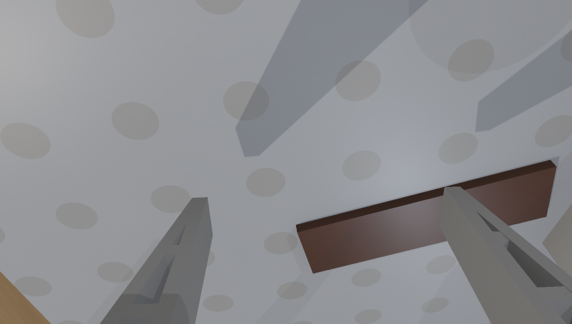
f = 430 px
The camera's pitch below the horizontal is 50°.
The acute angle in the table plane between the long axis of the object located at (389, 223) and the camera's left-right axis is 15°.
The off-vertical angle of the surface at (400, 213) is 90°.
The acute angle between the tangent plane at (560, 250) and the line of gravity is 0°.
